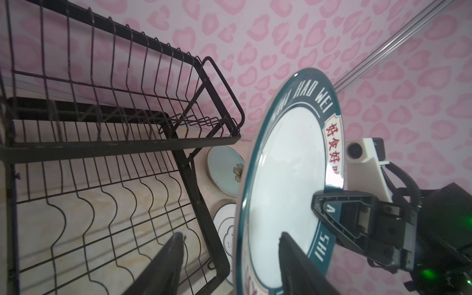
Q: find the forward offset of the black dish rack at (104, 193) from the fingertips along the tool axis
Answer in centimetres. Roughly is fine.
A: 19 cm
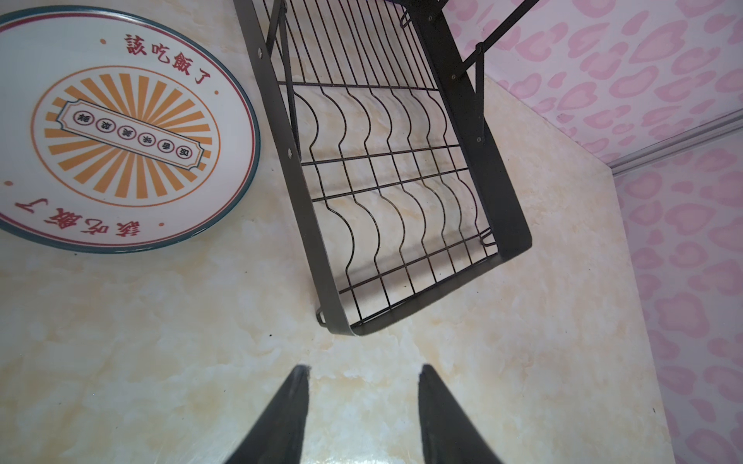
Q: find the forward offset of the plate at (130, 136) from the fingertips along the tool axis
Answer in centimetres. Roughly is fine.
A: 17 cm
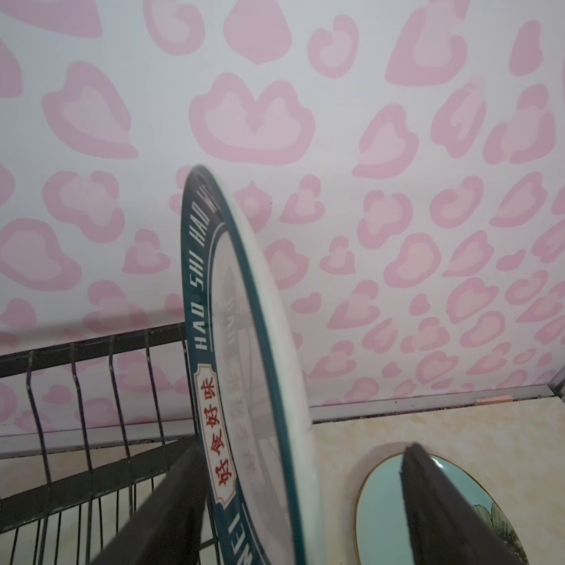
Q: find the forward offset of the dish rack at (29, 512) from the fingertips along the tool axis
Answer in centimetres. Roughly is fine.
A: 12 cm
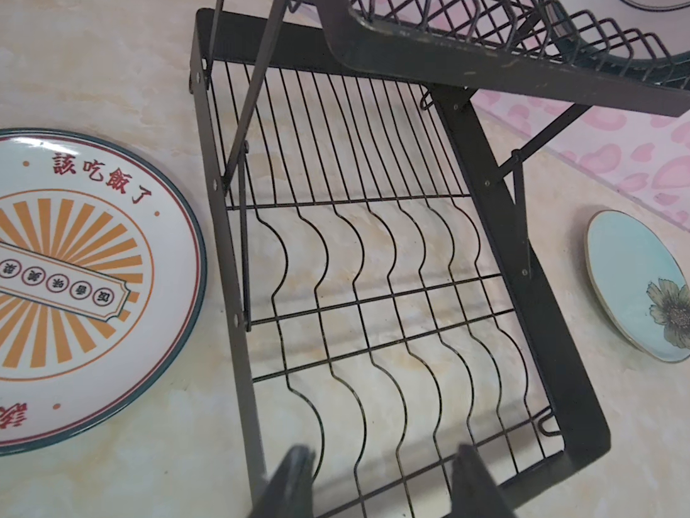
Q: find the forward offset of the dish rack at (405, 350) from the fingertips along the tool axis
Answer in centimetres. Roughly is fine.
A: 22 cm
